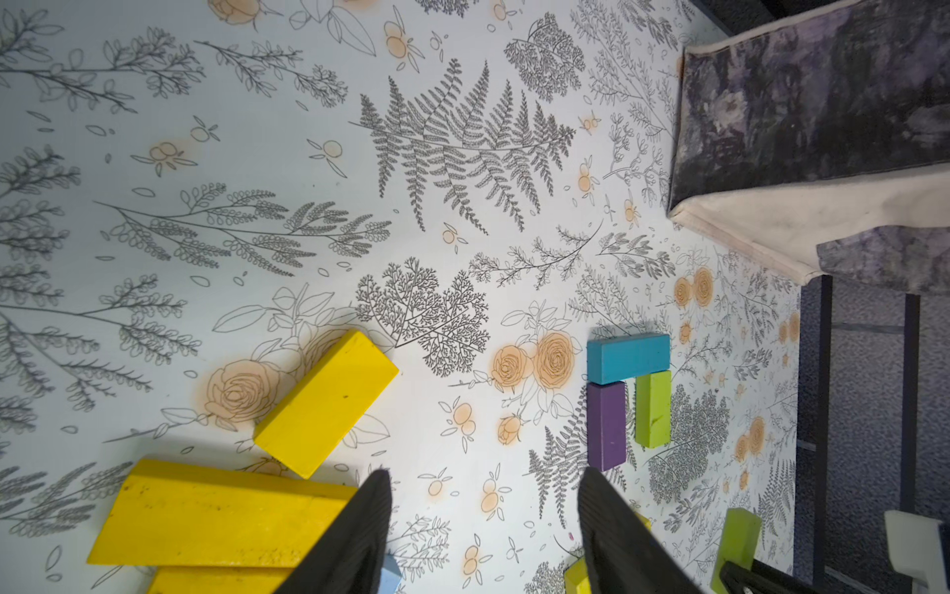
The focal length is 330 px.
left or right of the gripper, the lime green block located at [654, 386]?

Right

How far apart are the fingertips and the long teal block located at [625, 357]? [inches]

8.1 inches

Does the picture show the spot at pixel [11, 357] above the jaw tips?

Yes

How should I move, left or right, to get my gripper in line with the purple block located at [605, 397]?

Right

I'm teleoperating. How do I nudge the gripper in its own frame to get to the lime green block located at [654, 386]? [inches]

Right: 5.9 inches, down: 4.2 inches, forward: 6.3 inches

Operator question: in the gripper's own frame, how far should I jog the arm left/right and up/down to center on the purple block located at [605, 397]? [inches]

Right: 3.8 inches, down: 3.6 inches

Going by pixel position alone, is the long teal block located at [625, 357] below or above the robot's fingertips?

Above

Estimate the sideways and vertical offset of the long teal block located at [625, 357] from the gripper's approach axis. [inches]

Right: 4.6 inches, down: 2.9 inches

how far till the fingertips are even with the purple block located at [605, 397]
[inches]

5.1 inches

